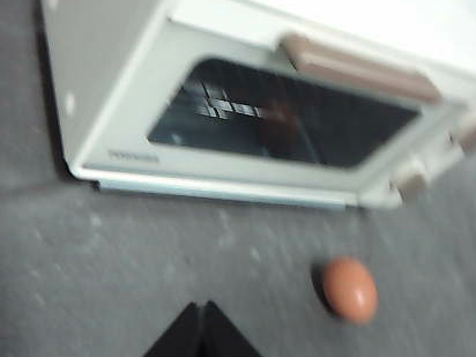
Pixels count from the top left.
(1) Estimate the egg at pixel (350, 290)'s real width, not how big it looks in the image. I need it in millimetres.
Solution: approx. 47 millimetres
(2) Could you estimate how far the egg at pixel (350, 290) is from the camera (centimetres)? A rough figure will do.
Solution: approx. 46 centimetres
